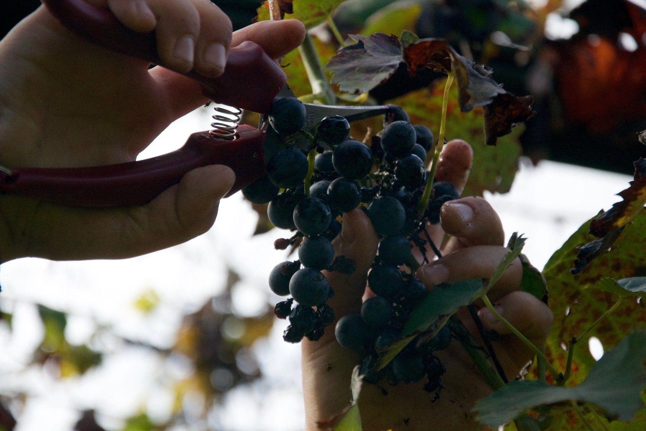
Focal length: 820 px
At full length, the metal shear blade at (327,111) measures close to 2.0 inches.
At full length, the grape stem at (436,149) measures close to 2.1 inches.
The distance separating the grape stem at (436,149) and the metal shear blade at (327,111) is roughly 1.9 inches.
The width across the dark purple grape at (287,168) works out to 0.6 inches.
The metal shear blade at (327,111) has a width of 0.4 inches.
